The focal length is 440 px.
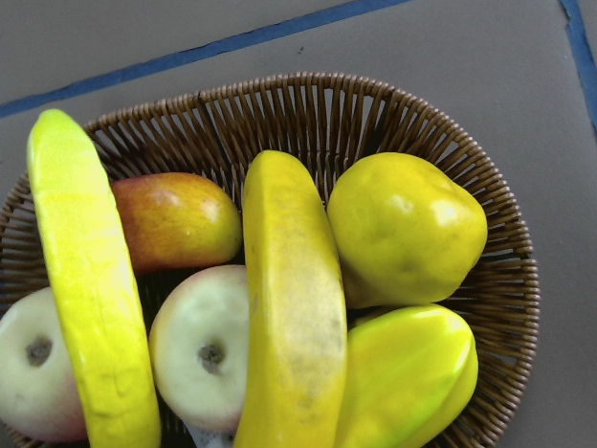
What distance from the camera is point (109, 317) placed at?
0.620 feet

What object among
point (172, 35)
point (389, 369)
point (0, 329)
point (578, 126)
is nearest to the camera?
point (389, 369)

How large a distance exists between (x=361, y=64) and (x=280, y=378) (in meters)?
0.197

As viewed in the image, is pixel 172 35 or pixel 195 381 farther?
pixel 172 35

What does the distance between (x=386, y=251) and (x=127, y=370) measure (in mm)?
122

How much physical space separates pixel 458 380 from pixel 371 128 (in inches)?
5.33

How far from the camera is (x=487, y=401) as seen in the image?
21.4 cm

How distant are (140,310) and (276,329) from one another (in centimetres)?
6.8

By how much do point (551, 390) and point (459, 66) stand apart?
192 millimetres

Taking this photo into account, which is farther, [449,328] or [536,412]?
[536,412]

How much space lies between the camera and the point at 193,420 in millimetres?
203

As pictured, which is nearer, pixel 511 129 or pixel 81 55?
pixel 511 129

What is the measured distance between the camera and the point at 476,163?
21.8 centimetres

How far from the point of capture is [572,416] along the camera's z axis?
0.240m

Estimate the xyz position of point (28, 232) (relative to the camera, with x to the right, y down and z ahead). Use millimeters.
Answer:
(-168, 5, 276)

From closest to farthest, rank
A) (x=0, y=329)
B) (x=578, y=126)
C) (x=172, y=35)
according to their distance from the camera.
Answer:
(x=0, y=329)
(x=578, y=126)
(x=172, y=35)

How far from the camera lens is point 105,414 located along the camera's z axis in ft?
0.617

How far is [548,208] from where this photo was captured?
25.0 centimetres

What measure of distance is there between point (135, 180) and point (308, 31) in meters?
0.146

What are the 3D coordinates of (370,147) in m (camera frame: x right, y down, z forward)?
(0.041, -0.044, 0.254)

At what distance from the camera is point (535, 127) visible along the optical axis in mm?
254

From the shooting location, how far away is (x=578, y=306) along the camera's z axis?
0.243 metres

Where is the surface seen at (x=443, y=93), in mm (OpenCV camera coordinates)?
(87, -79, 265)
